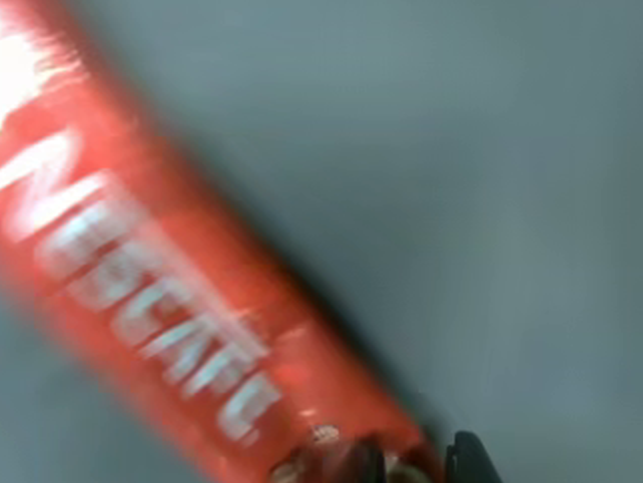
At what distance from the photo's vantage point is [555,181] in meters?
0.100

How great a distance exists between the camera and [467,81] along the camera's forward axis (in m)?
0.095

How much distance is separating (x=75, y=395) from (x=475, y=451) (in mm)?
59

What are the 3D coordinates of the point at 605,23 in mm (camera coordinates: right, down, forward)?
(44, -34, 95)

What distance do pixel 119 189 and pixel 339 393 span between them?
0.041 m

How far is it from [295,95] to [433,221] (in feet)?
0.092

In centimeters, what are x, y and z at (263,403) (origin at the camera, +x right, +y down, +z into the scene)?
(-0.8, 2.3, 9.4)

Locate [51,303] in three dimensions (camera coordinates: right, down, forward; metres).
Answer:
(-0.035, 0.008, 0.092)

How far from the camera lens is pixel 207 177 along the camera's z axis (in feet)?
0.316

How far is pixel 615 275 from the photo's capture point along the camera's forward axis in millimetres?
104

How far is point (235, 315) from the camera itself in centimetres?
9.2

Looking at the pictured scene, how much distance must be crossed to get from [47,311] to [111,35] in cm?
3.8

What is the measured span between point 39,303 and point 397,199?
0.168 feet

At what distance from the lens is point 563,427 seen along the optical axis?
10.9 cm

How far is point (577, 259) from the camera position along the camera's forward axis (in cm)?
10.3

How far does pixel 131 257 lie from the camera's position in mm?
90

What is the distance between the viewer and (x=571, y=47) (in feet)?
0.312
